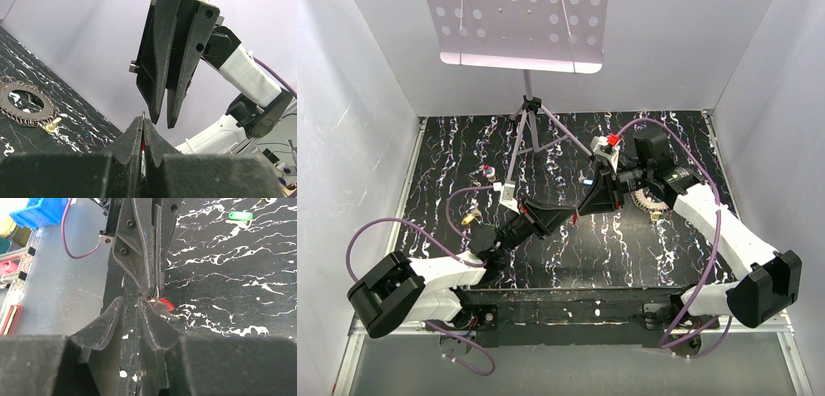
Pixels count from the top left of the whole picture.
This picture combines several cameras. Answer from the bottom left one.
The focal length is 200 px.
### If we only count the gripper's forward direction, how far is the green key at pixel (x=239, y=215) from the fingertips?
Around 31 cm to go.

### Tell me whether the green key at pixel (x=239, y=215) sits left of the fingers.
No.

